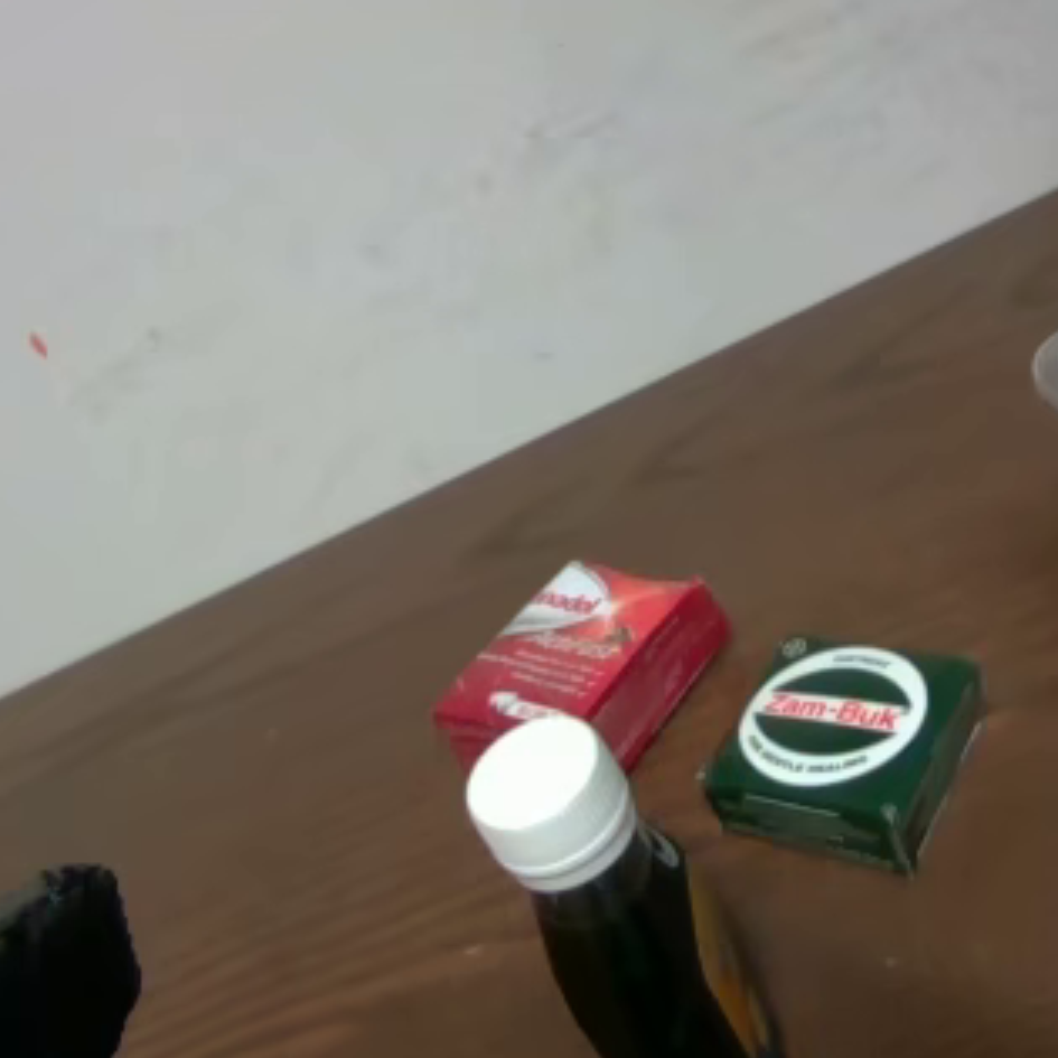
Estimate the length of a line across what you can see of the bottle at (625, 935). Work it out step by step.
True size: about 3.6 cm
Edges: (554, 972), (707, 895)
Apparent size = sqrt((707 - 554)^2 + (972 - 895)^2) = 171 px
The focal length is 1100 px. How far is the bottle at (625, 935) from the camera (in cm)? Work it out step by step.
Depth = focal length * true size / apparent size = 1100 * 3.6 / 171 = 23.2 cm
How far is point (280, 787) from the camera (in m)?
0.458
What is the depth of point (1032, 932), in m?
0.271
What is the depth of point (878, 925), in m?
0.290
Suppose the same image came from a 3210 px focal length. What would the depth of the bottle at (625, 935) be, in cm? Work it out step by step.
Depth = focal length * true size / apparent size = 3210 * 3.6 / 171 = 67.6 cm
